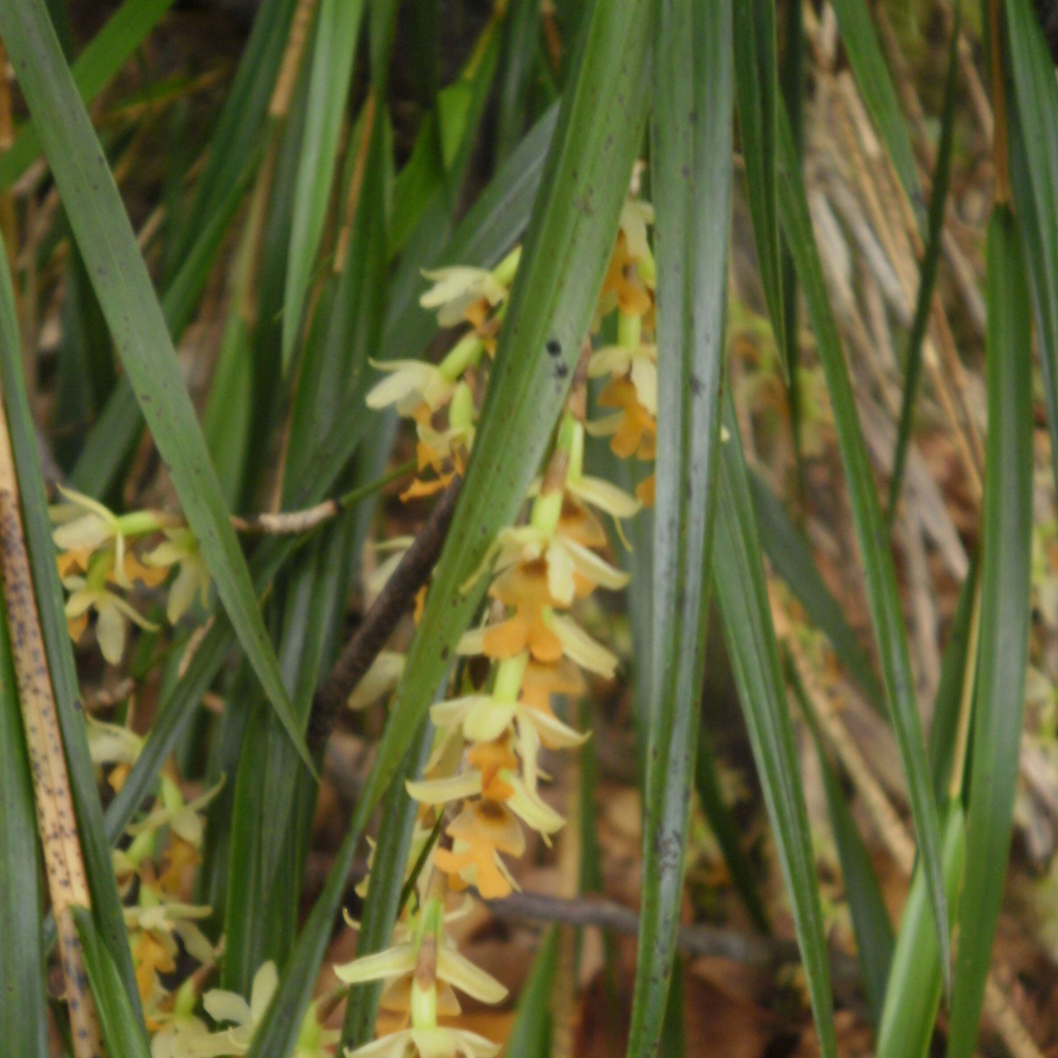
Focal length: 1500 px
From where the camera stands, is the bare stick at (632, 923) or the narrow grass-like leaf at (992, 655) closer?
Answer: the narrow grass-like leaf
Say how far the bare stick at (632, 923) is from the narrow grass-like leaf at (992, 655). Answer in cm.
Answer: 12.6 cm
